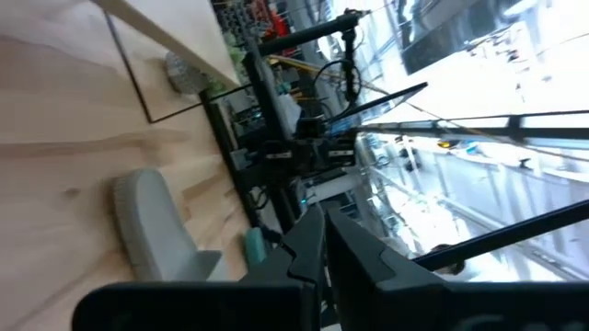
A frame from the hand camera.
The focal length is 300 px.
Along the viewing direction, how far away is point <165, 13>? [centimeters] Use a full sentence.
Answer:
The camera sees point <165, 13> at a depth of 24 centimeters.
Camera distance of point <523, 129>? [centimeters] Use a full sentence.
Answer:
The distance from the camera to point <523, 129> is 239 centimeters.
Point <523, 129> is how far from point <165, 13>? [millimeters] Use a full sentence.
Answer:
distance from point <165, 13> to point <523, 129> is roughly 2902 millimeters
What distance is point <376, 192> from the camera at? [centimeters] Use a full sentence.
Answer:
The distance from the camera to point <376, 192> is 444 centimeters.
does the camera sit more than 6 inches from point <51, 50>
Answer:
Yes
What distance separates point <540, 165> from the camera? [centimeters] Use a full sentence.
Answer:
Looking through the camera, point <540, 165> is about 300 centimeters away.
